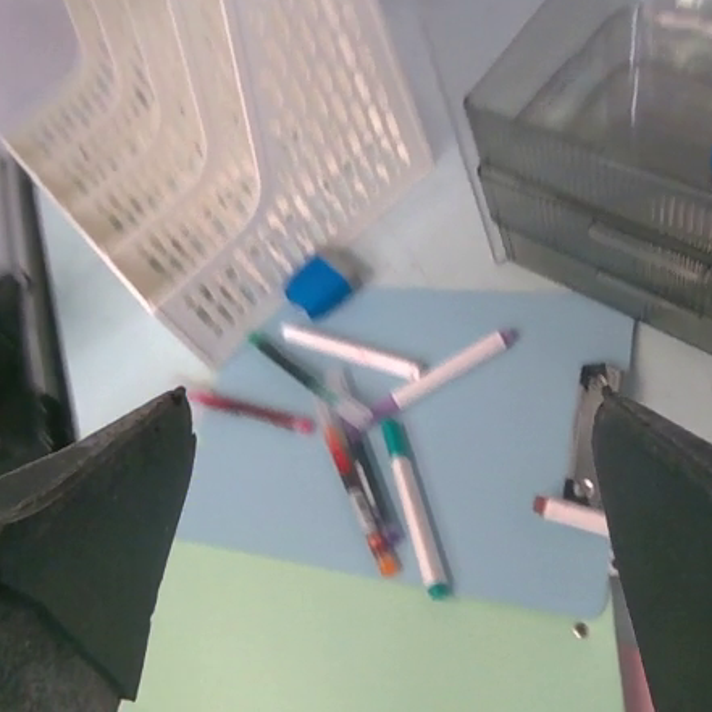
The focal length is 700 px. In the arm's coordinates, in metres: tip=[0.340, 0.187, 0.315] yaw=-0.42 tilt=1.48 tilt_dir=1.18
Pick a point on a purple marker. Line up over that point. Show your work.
Purple marker: pixel (496, 341)
Going straight down, the gripper lands at: (551, 635)
Error right in the picture: about -0.014 m
Error up in the picture: about 0.189 m
Picture right, in the arm's axes = (cos(yaw), sin(yaw)) = (cos(-0.42), sin(-0.42)) = (0.913, -0.408)
Picture up, in the arm's axes = (-sin(yaw), cos(yaw)) = (0.408, 0.913)
Move = error right * picture right + error up * picture up = -0.014 * (0.913, -0.408) + 0.189 * (0.408, 0.913) = (0.064, 0.178) m
Goal = tip + move = (0.340, 0.187) + (0.064, 0.178) = (0.404, 0.365) m
Distance to move = sqrt(0.064^2 + 0.178^2) = 0.189 m
Lined up before the move (within 0.02 m)? 0.189 >= 0.02, so no
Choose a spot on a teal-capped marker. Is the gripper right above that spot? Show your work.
Teal-capped marker: pixel (396, 441)
Going straight down, the gripper lands at: (551, 635)
Error right in the picture: about -0.087 m
Error up in the picture: about 0.123 m
Picture right, in the arm's axes = (cos(yaw), sin(yaw)) = (cos(-0.42), sin(-0.42)) = (0.913, -0.408)
Picture up, in the arm's axes = (-sin(yaw), cos(yaw)) = (0.408, 0.913)
Move = error right * picture right + error up * picture up = -0.087 * (0.913, -0.408) + 0.123 * (0.408, 0.913) = (-0.029, 0.148) m
Goal = tip + move = (0.340, 0.187) + (-0.029, 0.148) = (0.311, 0.335) m
Distance to move = sqrt((-0.029)^2 + 0.148^2) = 0.151 m
Lined up (within 0.02 m)? 0.151 >= 0.02, so no
